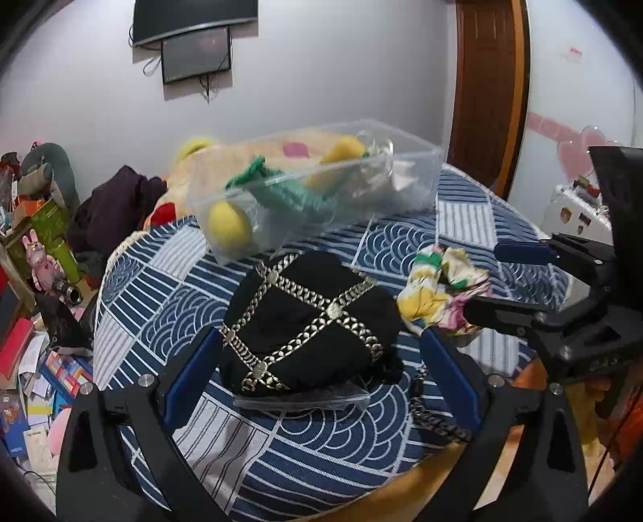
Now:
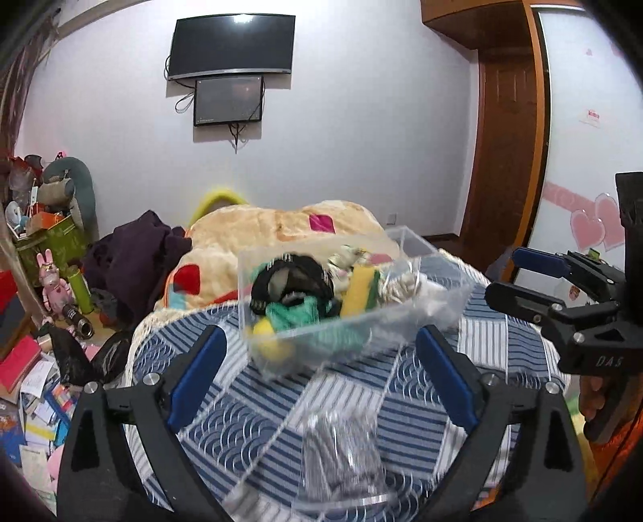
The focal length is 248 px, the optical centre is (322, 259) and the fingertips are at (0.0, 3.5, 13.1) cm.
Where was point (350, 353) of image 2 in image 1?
[313, 228]
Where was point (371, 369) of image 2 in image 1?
[336, 244]
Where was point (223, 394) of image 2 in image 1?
[179, 286]
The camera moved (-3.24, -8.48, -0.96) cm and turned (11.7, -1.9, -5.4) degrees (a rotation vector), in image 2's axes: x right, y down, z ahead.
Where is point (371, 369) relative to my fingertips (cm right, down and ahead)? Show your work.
Match in image 1: (336, 244)
Lens distortion: too large to triangulate
Depth by eye ~ 24.6 cm
Right of the camera ~ 5.4 cm
Down from the camera ~ 11.9 cm
From the fingertips = (right, down, depth) - fingertips = (5.4, 11.9, 24.6) - (0.0, 3.5, 13.1) = (5.4, 8.4, 11.5) cm
Between the fingers? no
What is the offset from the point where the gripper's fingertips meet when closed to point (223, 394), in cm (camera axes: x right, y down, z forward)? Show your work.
Match in image 1: (179, 286)
Lens distortion: too large to triangulate
Depth by eye ~ 21.7 cm
Right of the camera ~ -10.4 cm
Down from the camera ~ 14.1 cm
From the fingertips = (right, down, depth) - fingertips = (-10.4, 14.1, 21.7) - (0.0, 3.5, 13.1) = (-10.4, 10.6, 8.6) cm
Between the fingers? no
